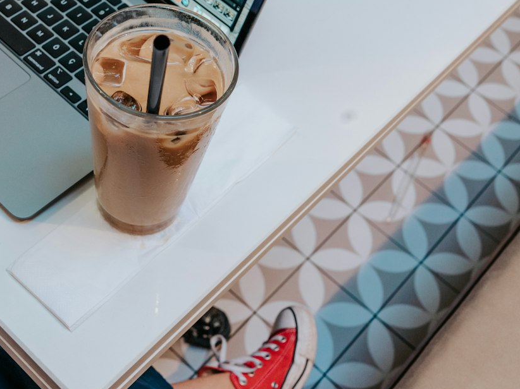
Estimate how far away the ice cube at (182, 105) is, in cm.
54.1
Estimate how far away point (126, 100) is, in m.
0.540
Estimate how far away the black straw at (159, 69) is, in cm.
47.1
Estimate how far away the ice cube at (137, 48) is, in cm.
56.0
